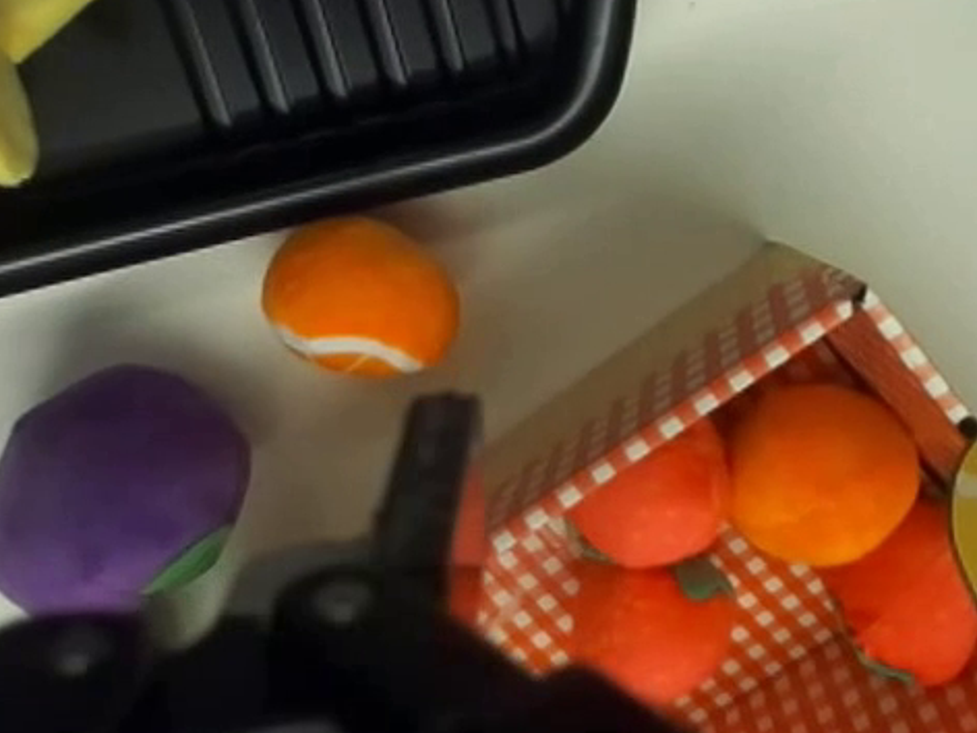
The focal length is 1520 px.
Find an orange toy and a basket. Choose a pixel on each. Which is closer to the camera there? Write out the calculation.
Orange toy: pixel (824, 475), depth ≈ 44.5 cm
Basket: pixel (690, 392), depth ≈ 38.5 cm
Depths: 38.5 < 44.5
Closer to the camera: basket
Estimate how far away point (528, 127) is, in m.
0.424
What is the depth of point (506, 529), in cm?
39.1
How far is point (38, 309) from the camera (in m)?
0.463
